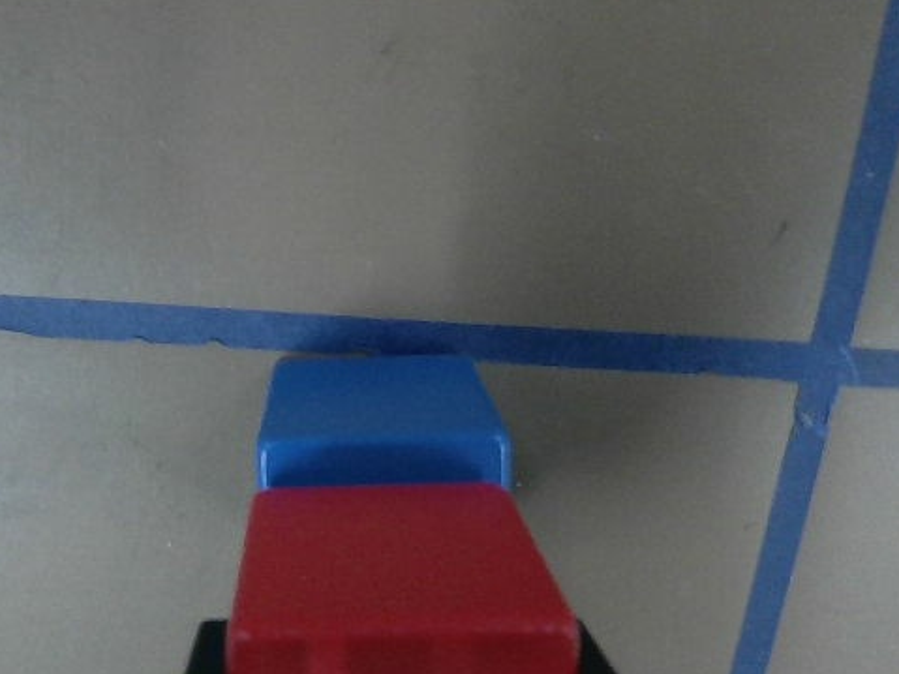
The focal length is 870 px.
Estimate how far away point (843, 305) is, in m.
0.210
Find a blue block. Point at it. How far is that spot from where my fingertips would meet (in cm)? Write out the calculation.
Where the fingertips would meet: at (388, 665), depth ≈ 16.0 cm
Blue block: at (348, 421), depth ≈ 17.6 cm
Forward = object depth - fingertip depth = 17.6 - 16.0 = 1.6 cm
Right of the fingertips ≈ -0.7 cm
Down from the fingertips ≈ -4.3 cm
Total distance = √(forward² + right² + down²) = √(1.6² + (-0.7)² + (-4.3)²) = 4.6 cm
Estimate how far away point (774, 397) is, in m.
0.218
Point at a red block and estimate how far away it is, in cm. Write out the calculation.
Position in the image: (402, 656)
Edge pixels: (229, 643), (577, 643)
Size in the image = 577 - 229 = 348 px
Physical size ≈ 4.9 cm
Depth = focal length · physical size / size in the image = 870 · 4.9 / 348 = 12.2 cm
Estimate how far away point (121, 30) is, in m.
0.192
